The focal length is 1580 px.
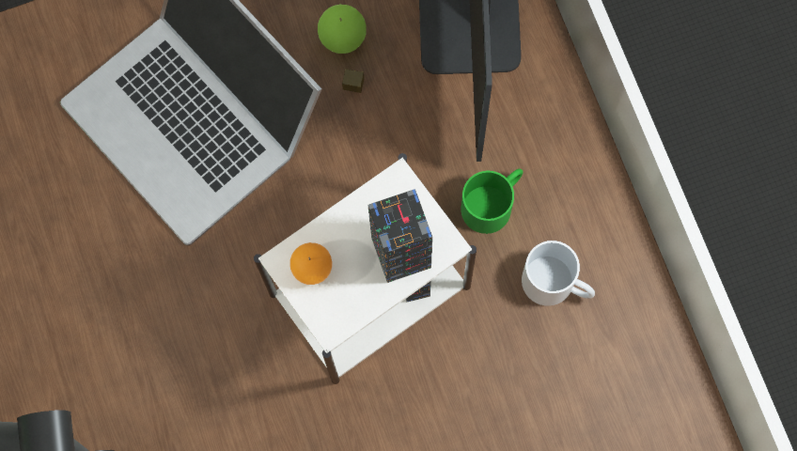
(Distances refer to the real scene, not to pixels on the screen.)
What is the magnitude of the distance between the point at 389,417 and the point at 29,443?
76.9 centimetres

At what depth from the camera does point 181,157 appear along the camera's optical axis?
2.640 m

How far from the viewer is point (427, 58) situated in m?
2.680

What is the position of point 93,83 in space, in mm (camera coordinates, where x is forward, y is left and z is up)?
(2674, 516, 241)

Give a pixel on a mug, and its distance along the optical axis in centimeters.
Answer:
(553, 274), 259.2 centimeters

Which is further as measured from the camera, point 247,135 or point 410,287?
point 247,135

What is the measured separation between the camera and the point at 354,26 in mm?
2632

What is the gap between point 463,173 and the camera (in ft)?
8.664

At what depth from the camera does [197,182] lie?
8.626 feet

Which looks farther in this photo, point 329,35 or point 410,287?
point 329,35

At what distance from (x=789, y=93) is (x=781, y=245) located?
0.347 m

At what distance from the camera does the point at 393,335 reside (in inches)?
100.89

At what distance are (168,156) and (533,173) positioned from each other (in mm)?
610

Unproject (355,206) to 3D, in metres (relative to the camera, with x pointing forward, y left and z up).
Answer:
(2.358, 0.064, 0.029)

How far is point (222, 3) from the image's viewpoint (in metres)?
2.530

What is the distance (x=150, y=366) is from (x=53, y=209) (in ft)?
1.041

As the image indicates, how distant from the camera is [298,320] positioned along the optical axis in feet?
8.433
